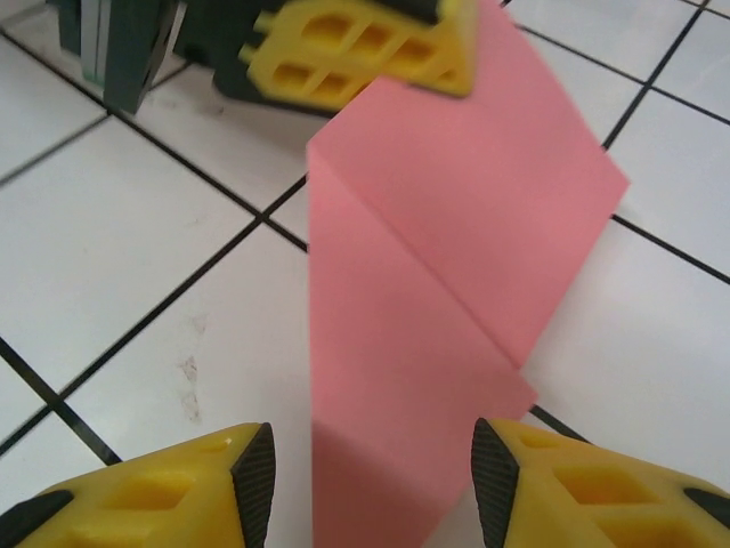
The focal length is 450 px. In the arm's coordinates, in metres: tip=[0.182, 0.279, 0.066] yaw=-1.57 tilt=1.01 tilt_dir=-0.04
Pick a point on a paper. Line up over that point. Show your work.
Paper: pixel (462, 210)
Spot straight below the gripper: (368, 466)
Offset right in the picture ≈ 0.027 m
Offset up in the picture ≈ 0.065 m
Picture right, in the arm's axes = (cos(yaw), sin(yaw)) = (cos(-1.57), sin(-1.57)) = (0.001, -1.000)
Picture up, in the arm's axes = (-sin(yaw), cos(yaw)) = (1.000, 0.001)
Move = offset right × picture right + offset up × picture up = 0.027 × (0.001, -1.000) + 0.065 × (1.000, 0.001) = (0.065, -0.027) m
New position = tip + move = (0.182, 0.279) + (0.065, -0.027) = (0.247, 0.252) m
Distance to move = √(0.065² + (-0.027)²) = 0.070 m
Lined up already (within 0.02 m)? 0.070 ≥ 0.02, so no
